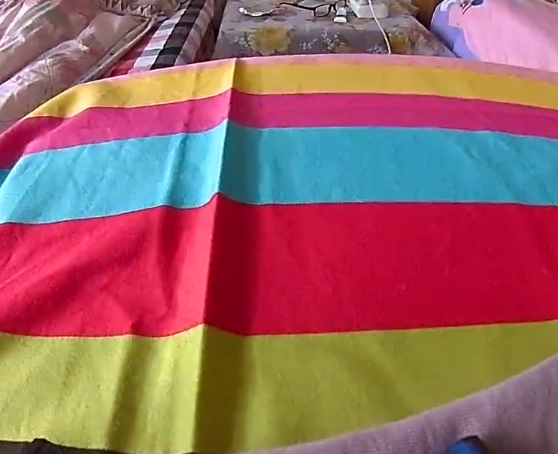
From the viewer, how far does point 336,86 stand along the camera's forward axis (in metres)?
0.29

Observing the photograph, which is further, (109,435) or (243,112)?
(243,112)

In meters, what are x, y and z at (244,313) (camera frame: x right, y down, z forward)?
(-0.012, 0.030, 0.161)

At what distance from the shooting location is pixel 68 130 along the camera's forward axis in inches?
10.42

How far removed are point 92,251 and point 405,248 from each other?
0.423ft

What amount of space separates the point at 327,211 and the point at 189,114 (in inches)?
4.49

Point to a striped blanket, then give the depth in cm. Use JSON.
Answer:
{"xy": [258, 264], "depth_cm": 17.8}

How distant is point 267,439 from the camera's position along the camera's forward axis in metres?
0.13

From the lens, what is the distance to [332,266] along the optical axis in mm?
177

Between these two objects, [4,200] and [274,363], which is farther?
[4,200]

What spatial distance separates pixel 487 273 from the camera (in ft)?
0.57

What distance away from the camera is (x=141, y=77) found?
31.4 cm

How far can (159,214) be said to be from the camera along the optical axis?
0.20 m

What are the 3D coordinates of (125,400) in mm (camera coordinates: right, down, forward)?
(-49, 54, 135)

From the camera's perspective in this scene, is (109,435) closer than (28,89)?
Yes

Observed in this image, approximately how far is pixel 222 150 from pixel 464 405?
16.5 centimetres

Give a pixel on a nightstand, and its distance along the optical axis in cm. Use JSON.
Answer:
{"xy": [319, 22], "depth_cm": 103.8}

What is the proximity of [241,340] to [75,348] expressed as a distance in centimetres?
6.0

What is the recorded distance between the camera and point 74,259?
18.2 centimetres
